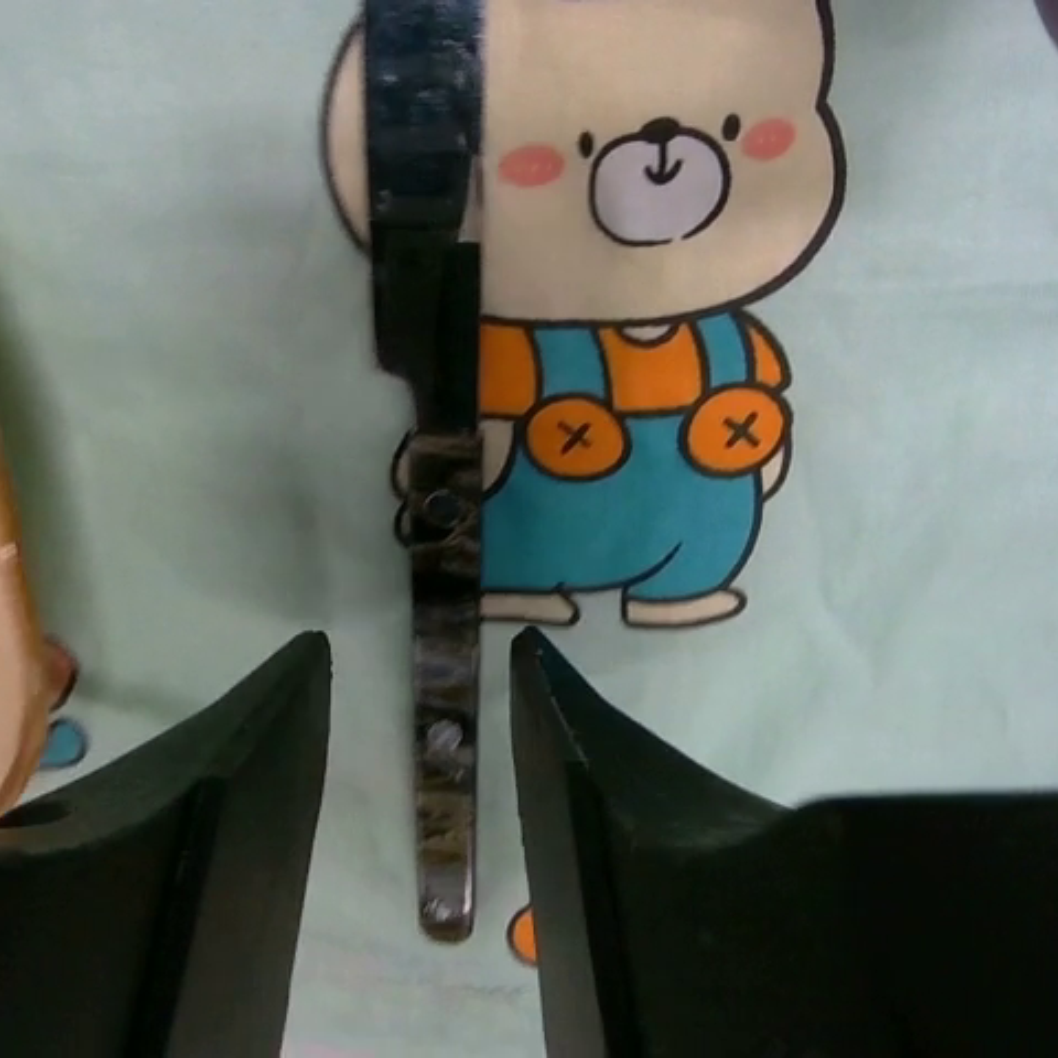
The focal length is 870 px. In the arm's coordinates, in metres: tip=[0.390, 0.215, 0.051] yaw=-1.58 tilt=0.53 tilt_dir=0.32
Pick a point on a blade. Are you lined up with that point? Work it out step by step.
Blade: at (417, 42)
Spot straight below the gripper: (425, 634)
Offset right in the image ~ 0.002 m
Offset up in the image ~ 0.091 m
Image right, in the arm's axes = (cos(yaw), sin(yaw)) = (cos(-1.58), sin(-1.58)) = (-0.009, -1.000)
Image up, in the arm's axes = (-sin(yaw), cos(yaw)) = (1.000, -0.009)
Move = offset right * image right + offset up * image up = 0.002 * (-0.009, -1.000) + 0.091 * (1.000, -0.009) = (0.091, -0.003) m
Target = tip + move = (0.390, 0.215) + (0.091, -0.003) = (0.481, 0.212) m
Distance to move = sqrt(0.091**2 + (-0.003)**2) = 0.091 m
Lined up (within 0.02 m)? 0.091 >= 0.02, so no
